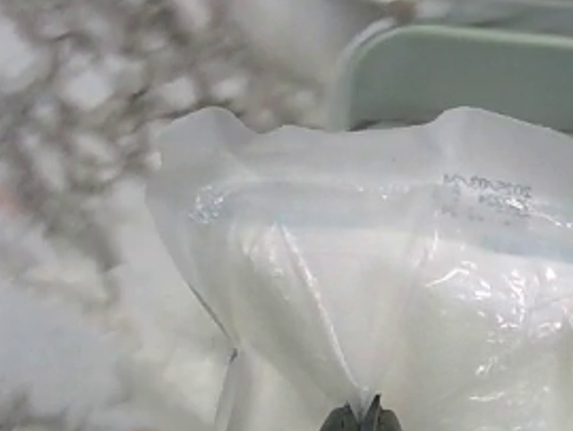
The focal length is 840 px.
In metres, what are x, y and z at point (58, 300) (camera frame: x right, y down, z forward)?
(-0.103, 0.040, 0.394)

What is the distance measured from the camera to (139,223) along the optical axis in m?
0.41

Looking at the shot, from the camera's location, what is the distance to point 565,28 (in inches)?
13.71

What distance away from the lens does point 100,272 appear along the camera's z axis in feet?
1.31

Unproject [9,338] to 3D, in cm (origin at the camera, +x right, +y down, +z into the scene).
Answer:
(-12.3, 5.6, 38.8)

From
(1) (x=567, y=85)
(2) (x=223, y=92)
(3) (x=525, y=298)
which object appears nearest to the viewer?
(3) (x=525, y=298)

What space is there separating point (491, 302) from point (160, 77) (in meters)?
0.30

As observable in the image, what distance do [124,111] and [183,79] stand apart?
0.03m

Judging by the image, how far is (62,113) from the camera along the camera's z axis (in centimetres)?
42.7

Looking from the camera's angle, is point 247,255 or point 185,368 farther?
point 185,368

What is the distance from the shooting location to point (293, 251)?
0.16m

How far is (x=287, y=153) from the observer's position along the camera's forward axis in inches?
6.92

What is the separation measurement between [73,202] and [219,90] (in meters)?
0.09

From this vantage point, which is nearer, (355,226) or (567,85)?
(355,226)

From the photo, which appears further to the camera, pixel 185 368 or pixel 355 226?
pixel 185 368

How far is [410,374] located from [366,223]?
0.03 meters

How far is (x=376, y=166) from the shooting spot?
0.563ft

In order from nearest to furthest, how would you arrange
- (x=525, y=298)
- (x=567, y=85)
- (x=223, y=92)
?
(x=525, y=298), (x=567, y=85), (x=223, y=92)

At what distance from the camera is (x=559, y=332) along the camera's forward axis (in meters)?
0.16

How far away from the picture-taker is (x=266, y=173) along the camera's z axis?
6.78 inches

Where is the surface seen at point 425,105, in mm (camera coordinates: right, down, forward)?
(67, -52, 402)
